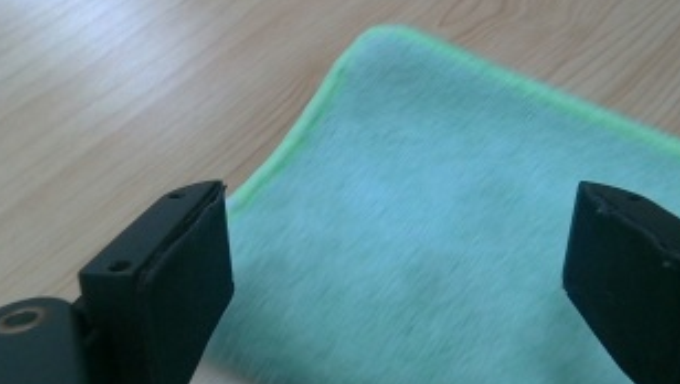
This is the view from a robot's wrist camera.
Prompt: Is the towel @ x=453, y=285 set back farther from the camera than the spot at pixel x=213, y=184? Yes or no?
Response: Yes

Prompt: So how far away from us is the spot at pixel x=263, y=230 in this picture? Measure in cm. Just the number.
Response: 15

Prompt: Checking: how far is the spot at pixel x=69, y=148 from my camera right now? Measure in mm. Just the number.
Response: 172

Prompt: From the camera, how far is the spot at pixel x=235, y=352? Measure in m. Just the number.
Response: 0.13

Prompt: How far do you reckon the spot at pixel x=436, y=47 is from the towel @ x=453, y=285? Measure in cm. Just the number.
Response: 10

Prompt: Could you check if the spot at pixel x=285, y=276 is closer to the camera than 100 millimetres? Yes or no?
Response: No

